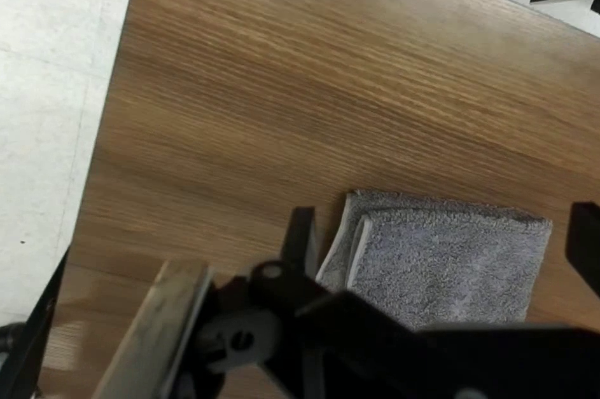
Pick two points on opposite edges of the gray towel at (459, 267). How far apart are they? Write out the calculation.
Actual size ≈ 19.8 cm
Edge pixels: (330, 250), (534, 278)
Apparent size = √((534 - 330)² + (278 - 250)²) = 206 px
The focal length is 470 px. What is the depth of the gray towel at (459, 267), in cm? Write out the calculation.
Distance from the camera = focal length × actual size / apparent size = 470 × 19.8 / 206 = 45.2 cm
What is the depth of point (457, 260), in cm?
42.5
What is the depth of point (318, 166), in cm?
39.2
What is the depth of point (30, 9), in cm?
104.1
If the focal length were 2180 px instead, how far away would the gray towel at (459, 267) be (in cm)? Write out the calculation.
Distance from the camera = focal length × actual size / apparent size = 2180 × 19.8 / 206 = 209.5 cm
